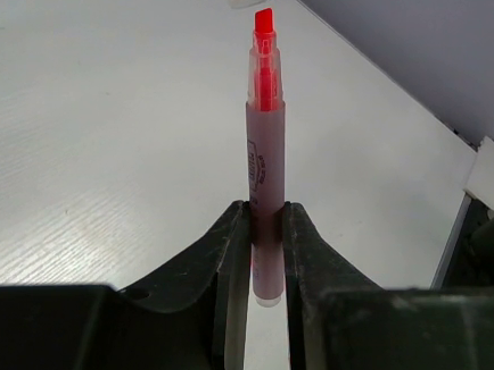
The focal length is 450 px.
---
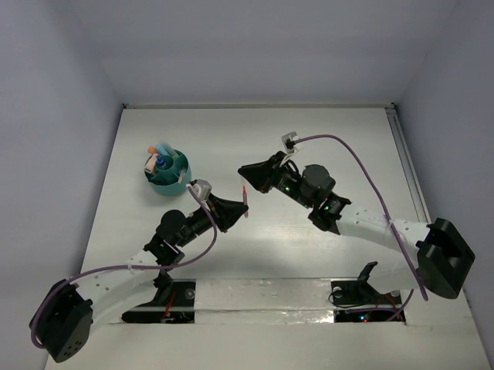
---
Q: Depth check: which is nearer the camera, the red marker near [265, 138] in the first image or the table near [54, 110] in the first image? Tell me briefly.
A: The red marker, it seems.
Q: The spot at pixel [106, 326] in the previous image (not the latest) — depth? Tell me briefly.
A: The depth is 1.5 in.
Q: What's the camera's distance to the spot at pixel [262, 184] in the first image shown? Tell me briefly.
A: The depth is 5.1 in.
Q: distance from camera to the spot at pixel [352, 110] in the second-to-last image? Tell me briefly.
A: About 22.8 in.
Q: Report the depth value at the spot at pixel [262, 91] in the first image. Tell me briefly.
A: I'd estimate 4.5 in.
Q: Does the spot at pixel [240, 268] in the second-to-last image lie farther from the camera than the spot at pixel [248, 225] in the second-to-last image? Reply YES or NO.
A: NO.
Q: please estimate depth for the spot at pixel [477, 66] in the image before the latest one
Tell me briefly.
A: It's 26.1 in away.
